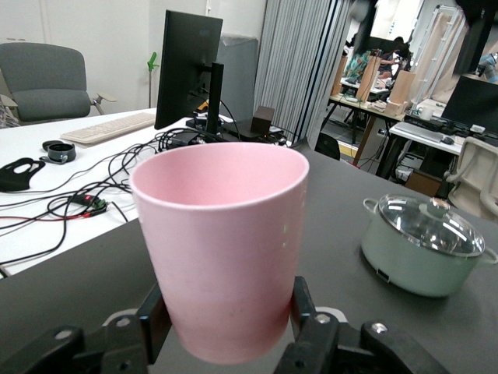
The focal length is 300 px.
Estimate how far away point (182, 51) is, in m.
0.862
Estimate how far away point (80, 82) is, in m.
1.903
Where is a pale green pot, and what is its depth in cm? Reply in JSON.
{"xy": [424, 245], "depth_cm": 61.7}
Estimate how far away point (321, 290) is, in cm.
64.3
